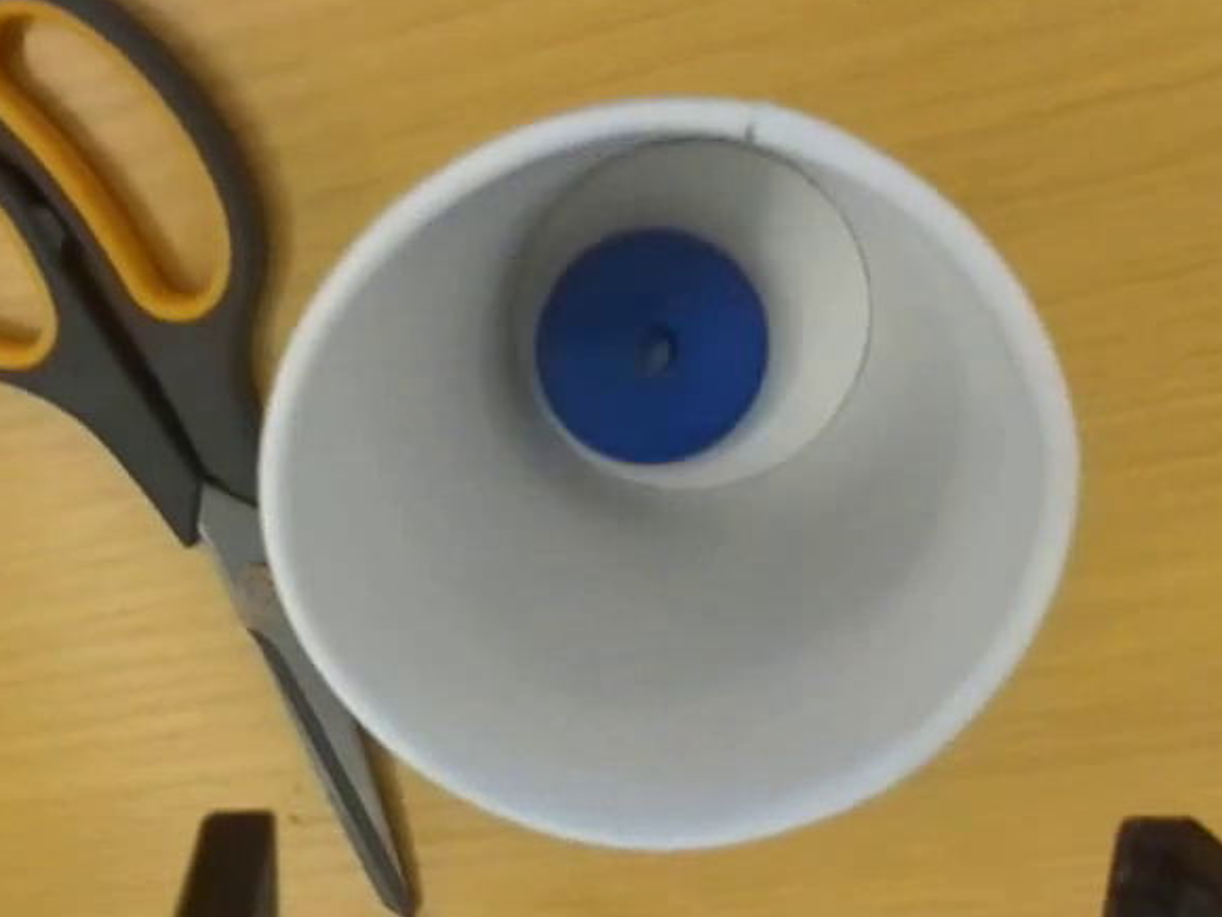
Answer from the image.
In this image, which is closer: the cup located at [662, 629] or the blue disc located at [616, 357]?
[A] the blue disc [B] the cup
B
